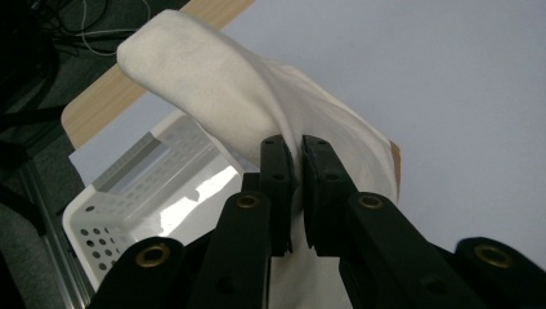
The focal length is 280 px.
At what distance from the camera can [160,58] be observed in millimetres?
120

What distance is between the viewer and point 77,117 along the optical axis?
0.418 metres

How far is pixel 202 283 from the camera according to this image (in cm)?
5.0

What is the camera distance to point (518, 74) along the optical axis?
29.0cm

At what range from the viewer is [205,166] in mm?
336

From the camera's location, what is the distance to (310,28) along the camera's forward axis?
1.153 feet

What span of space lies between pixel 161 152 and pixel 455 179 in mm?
324

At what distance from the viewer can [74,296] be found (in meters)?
1.042

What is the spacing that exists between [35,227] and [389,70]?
1.427 metres

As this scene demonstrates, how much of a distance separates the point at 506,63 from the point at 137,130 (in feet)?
1.441

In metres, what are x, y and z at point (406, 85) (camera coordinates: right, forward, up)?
(0.149, 0.311, 0.077)

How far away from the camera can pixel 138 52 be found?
0.395 ft

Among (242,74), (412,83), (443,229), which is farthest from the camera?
(412,83)

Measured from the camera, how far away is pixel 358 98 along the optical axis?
0.319 m

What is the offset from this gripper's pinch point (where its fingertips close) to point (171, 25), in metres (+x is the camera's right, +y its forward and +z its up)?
(-0.057, 0.018, 0.062)

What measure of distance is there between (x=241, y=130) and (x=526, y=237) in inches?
11.70

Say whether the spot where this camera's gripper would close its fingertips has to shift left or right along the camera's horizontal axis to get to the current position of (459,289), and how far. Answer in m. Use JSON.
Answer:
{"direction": "right", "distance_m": 0.022}

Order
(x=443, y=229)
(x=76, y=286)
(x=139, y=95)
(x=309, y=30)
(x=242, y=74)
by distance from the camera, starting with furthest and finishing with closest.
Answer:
(x=76, y=286)
(x=139, y=95)
(x=309, y=30)
(x=443, y=229)
(x=242, y=74)

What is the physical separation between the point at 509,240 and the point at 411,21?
25.4 centimetres

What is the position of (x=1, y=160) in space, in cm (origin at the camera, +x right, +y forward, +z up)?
(-114.9, 117.6, -2.3)

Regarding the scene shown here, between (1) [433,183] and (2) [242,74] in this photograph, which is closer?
(2) [242,74]

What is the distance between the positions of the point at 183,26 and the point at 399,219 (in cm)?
12.2

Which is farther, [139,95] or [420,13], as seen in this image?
[139,95]

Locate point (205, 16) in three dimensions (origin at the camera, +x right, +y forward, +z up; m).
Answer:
(-0.100, 0.408, 0.204)

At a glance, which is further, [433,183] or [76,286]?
[76,286]

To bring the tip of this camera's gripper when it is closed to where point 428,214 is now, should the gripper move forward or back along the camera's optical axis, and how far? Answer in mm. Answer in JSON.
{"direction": "forward", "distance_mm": 167}

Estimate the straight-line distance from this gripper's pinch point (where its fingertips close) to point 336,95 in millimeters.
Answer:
234
